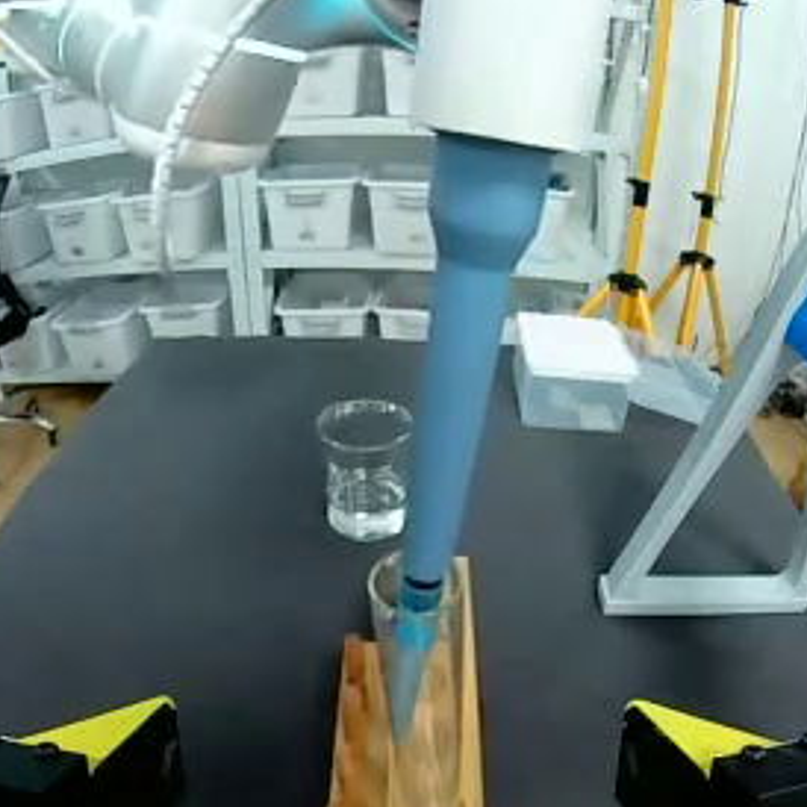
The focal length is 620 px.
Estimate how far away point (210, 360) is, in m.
0.684
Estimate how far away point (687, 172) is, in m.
1.920
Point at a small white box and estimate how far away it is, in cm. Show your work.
Position in the image: (575, 372)
Edges: (513, 369), (637, 376)
Size in the image = sqrt((637 - 513)^2 + (376 - 369)^2) = 124 px
Actual size: about 11.5 cm
Depth = focal length * actual size / size in the image = 620 * 11.5 / 124 = 57.5 cm
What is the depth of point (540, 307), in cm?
212.5
